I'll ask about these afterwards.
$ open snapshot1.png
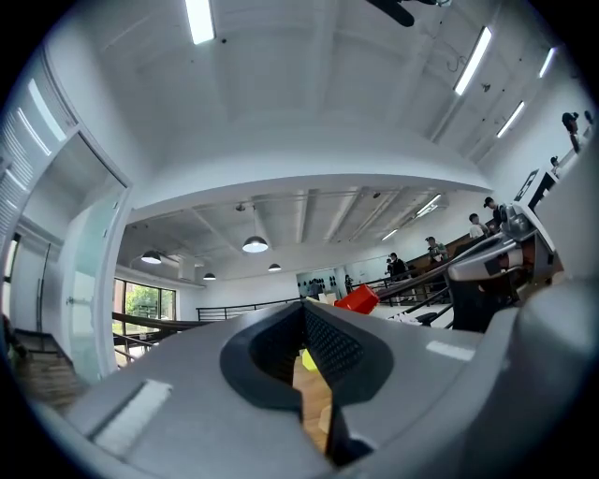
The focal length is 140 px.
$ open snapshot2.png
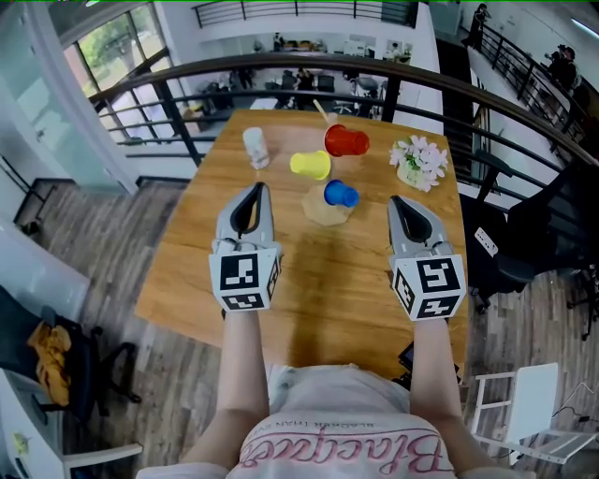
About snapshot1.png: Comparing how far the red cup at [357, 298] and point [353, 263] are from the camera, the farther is point [353, 263].
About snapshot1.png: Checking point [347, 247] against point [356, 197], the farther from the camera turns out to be point [347, 247].
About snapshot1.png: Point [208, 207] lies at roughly 10 feet from the camera.
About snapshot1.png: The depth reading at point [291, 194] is 11 feet.
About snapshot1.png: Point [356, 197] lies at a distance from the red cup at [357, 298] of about 14 feet.
